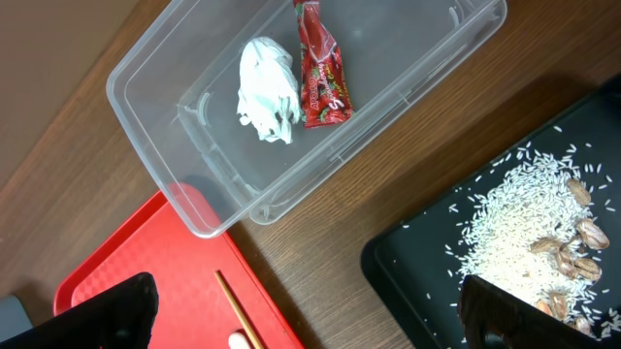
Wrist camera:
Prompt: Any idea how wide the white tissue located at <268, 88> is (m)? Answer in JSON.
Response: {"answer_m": 0.061}

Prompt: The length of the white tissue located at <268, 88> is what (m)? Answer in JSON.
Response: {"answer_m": 0.101}

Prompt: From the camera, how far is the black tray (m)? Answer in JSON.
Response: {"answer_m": 0.305}

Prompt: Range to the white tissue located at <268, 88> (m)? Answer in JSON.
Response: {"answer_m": 0.319}

